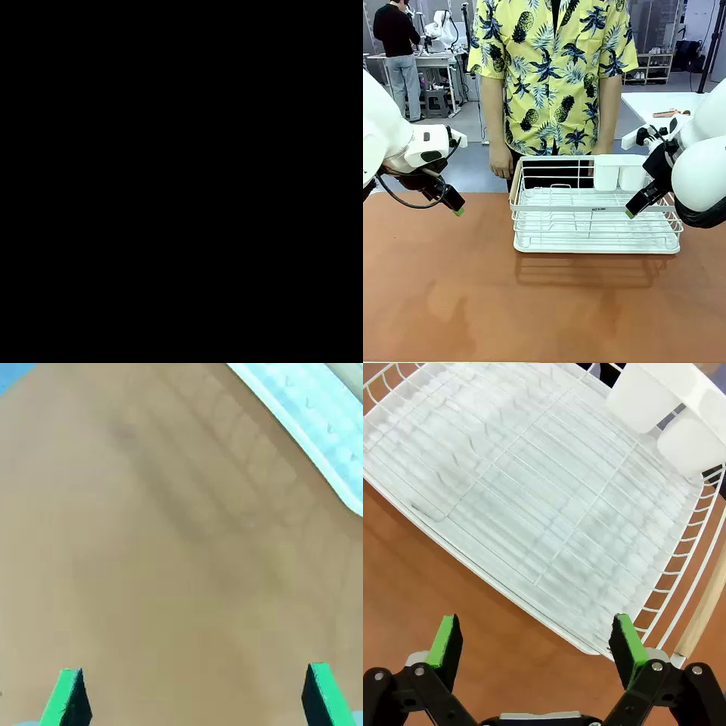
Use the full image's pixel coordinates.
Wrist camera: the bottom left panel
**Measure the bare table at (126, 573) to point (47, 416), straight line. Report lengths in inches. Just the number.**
6.6

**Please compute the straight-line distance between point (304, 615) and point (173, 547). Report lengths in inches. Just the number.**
4.4

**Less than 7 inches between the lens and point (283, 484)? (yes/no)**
no

